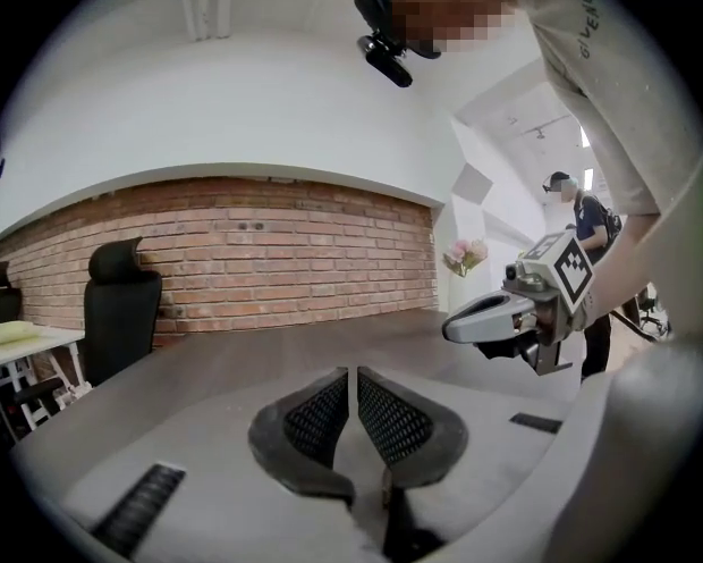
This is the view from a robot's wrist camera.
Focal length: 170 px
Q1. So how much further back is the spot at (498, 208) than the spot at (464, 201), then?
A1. My estimate is 0.262 metres.

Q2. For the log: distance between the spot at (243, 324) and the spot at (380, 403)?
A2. Roughly 0.764 metres in a straight line.

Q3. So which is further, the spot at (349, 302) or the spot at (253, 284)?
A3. The spot at (349, 302).

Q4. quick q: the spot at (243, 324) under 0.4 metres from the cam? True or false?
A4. false

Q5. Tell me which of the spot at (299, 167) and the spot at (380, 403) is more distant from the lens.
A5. It's the spot at (299, 167).

